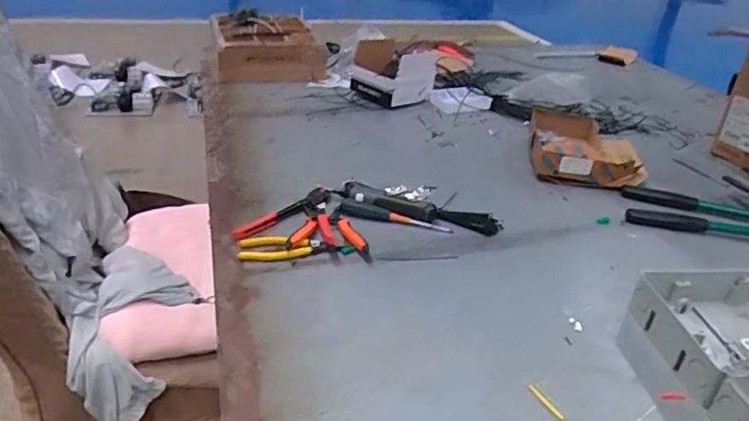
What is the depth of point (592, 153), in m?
1.126
